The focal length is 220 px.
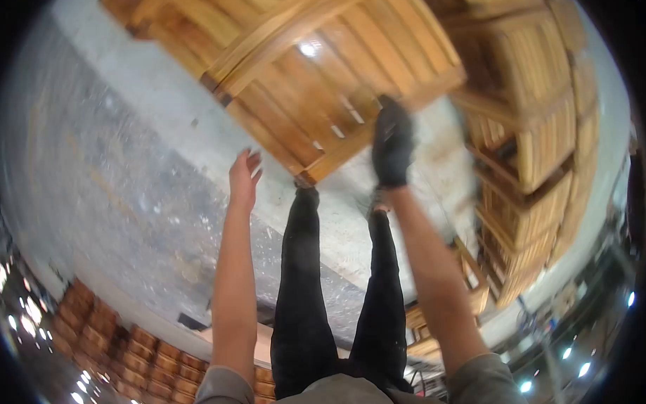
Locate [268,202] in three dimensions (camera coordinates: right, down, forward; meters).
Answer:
(-0.266, 0.001, 1.042)

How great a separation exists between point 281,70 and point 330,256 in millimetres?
1097

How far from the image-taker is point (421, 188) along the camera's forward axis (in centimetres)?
103.6

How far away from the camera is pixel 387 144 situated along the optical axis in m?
0.325

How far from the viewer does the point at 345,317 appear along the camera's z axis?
5.582 ft

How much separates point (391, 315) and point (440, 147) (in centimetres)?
79.3

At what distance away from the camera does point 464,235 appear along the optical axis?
4.129ft

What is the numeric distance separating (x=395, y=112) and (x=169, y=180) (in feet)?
3.635

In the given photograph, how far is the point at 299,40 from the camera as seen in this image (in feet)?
1.065

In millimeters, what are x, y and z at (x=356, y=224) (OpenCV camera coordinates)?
(183, 119, 1152)

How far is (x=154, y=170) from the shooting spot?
0.882 metres

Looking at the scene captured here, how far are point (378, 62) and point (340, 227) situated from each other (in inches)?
35.50

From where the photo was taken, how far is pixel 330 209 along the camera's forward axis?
1.088 m

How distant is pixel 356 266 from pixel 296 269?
0.902 meters

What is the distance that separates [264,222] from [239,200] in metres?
0.738

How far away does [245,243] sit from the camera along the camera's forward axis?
390mm

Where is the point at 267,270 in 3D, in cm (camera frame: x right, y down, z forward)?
(-34.5, 43.2, 128.9)

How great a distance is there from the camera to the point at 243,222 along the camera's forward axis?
405 mm
